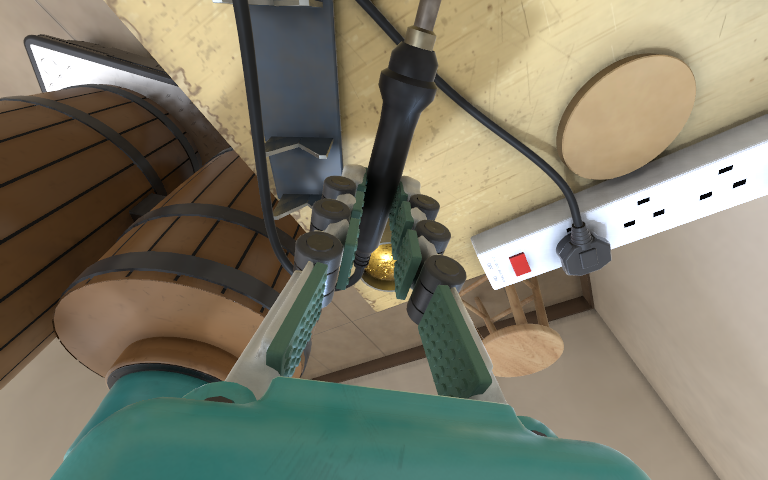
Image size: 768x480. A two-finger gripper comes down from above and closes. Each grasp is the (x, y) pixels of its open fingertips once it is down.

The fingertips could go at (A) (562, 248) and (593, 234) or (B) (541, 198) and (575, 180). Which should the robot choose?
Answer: B

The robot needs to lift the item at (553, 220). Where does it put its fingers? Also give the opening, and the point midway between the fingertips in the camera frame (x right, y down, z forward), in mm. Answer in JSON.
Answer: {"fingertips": [[535, 204], [605, 211]], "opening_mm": 63, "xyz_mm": [160, -27, 249]}

